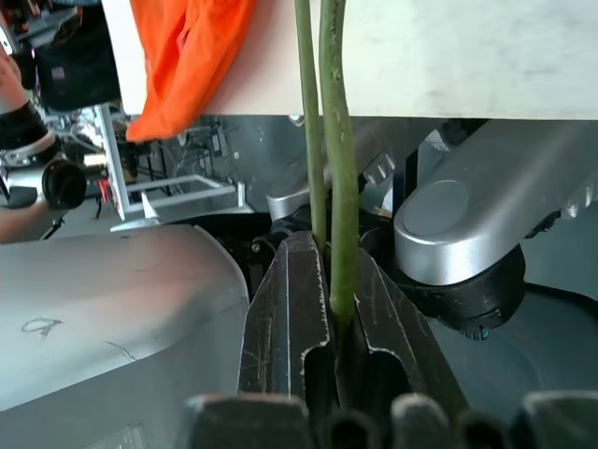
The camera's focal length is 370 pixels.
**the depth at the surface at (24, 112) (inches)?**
16.9

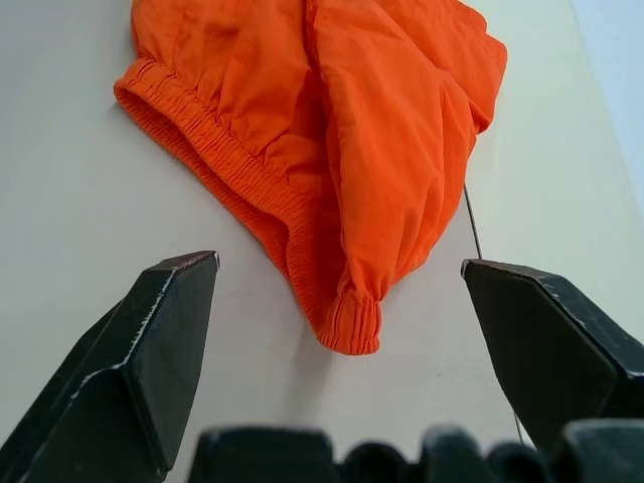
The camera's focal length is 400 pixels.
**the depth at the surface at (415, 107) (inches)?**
7.9

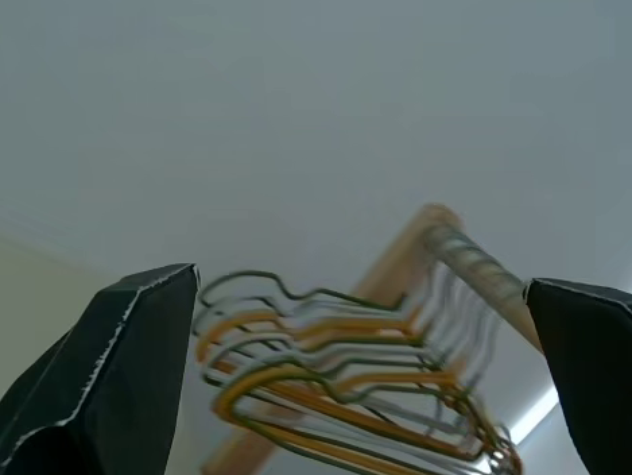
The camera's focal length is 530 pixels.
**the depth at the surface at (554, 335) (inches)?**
3.7

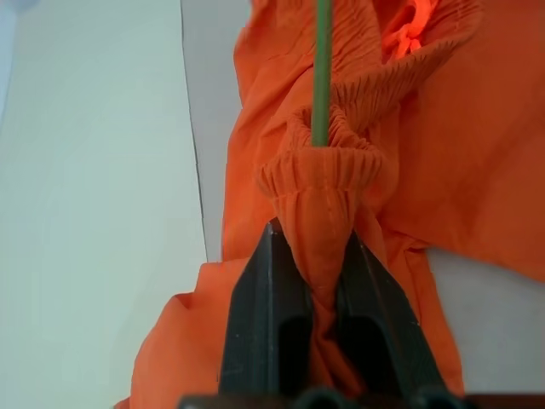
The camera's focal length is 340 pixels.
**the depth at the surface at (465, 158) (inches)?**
7.4

